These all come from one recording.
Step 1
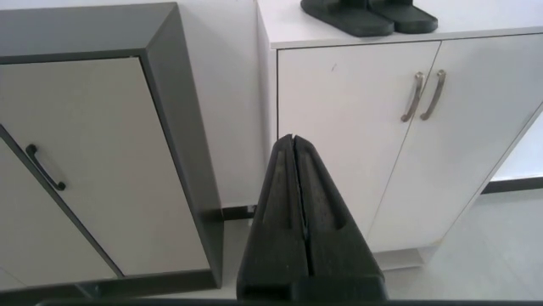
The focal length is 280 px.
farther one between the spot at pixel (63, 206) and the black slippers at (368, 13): the spot at pixel (63, 206)
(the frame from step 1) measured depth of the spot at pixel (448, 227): 877 millimetres
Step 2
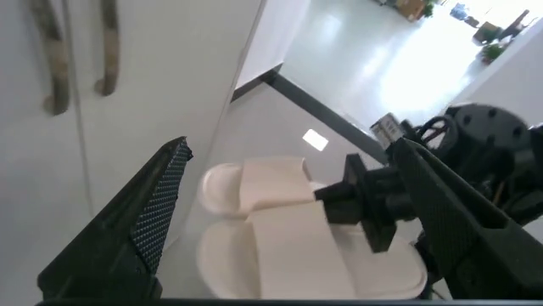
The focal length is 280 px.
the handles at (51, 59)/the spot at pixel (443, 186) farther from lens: the handles at (51, 59)
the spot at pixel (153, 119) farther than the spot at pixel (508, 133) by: 150 millimetres
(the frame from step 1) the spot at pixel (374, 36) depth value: 427 millimetres
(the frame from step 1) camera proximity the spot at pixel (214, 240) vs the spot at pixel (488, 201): the spot at pixel (214, 240)
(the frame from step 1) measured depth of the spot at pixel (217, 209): 1041 millimetres
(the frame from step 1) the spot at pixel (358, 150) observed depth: 592 millimetres
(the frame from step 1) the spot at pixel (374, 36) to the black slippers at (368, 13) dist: 55 millimetres
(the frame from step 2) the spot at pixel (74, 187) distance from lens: 302 millimetres
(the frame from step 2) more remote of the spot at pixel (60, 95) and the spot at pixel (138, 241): the spot at pixel (60, 95)
